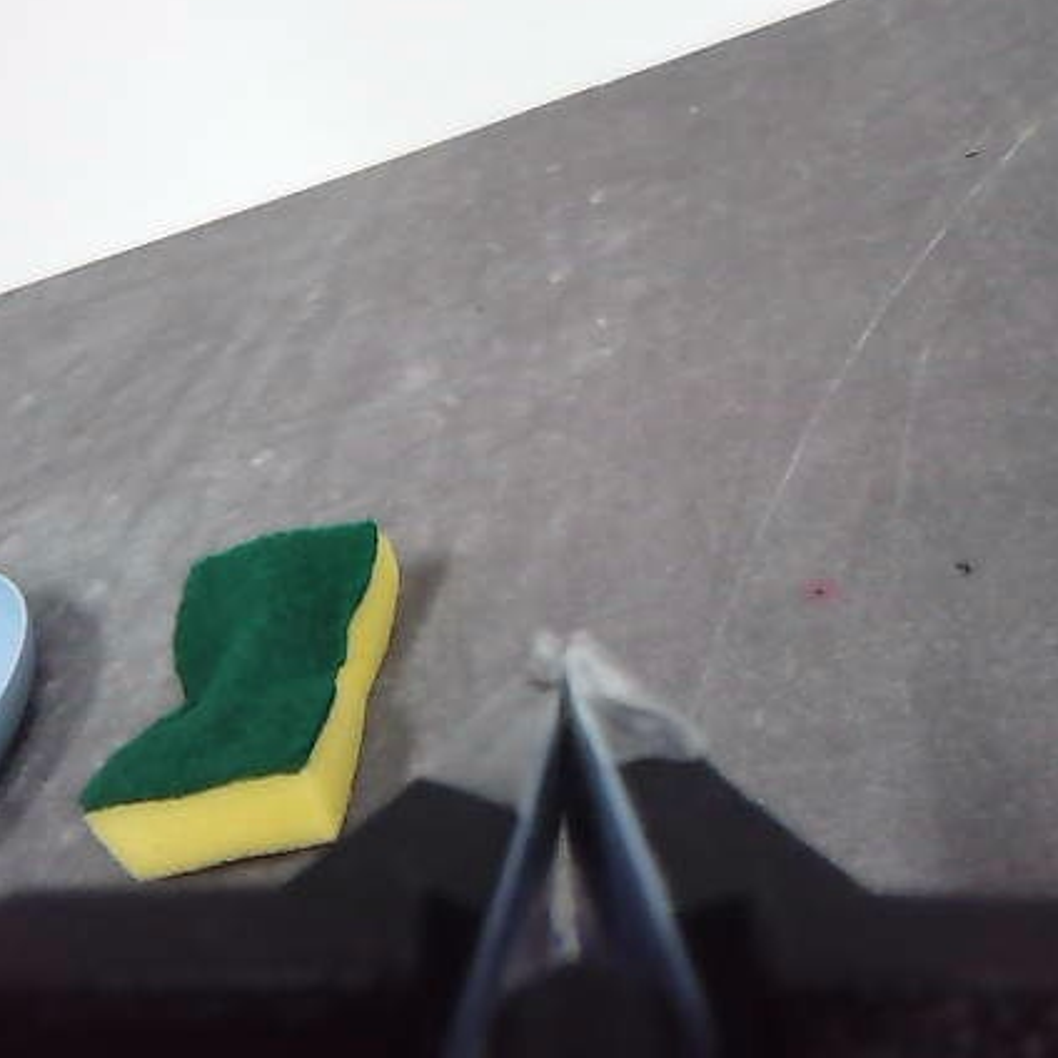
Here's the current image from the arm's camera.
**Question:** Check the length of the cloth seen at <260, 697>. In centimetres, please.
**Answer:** 10.9 centimetres

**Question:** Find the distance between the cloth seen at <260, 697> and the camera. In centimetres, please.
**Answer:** 29.1 centimetres

